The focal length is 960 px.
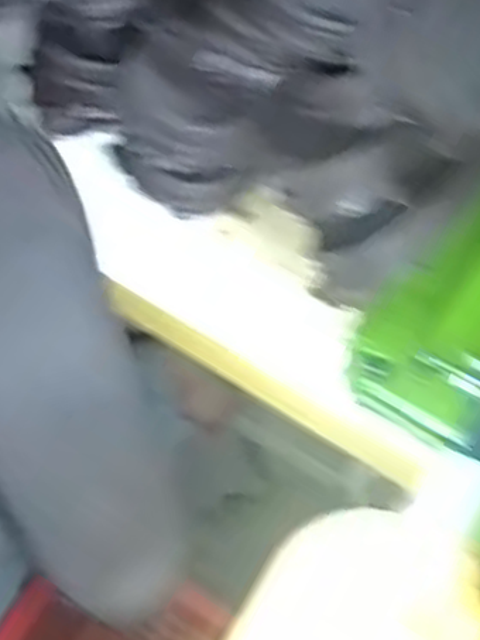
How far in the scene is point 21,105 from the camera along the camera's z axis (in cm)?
52.4

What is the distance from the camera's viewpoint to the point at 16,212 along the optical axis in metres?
0.45

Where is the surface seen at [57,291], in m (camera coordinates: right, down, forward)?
(-0.091, -0.015, 0.470)

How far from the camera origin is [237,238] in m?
0.50

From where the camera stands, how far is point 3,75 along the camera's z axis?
528mm

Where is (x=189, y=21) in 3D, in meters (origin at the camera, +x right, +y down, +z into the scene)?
(-0.024, -0.144, 0.450)

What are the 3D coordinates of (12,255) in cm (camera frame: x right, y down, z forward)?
(-11.0, -3.2, 45.3)

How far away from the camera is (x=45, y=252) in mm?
461

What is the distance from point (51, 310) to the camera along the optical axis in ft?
1.54

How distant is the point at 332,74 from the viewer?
430 millimetres

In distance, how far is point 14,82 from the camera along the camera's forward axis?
525 millimetres

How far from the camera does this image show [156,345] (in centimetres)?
49.5

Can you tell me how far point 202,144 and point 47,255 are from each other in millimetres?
94
